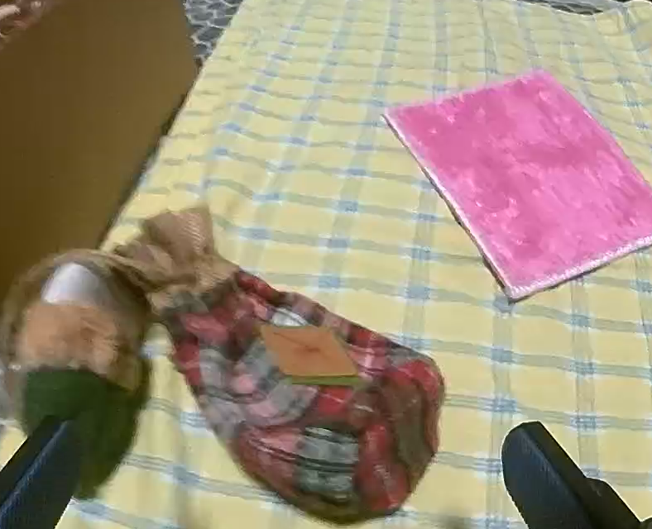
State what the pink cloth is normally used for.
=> It is normally used for wiping and cleaning surfaces.
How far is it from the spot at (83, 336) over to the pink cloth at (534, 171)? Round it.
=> It's about 28 centimeters.
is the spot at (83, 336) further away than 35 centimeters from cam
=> No
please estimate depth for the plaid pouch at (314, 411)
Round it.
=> I'd estimate 17 centimeters.
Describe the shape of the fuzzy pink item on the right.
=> It is a flat rectangle.
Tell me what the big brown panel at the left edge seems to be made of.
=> It seems to be made of cardboard.
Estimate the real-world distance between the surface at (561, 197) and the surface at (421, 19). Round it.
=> About 26 centimeters.
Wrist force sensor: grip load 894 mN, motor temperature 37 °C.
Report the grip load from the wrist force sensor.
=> The grip load is 894 mN.
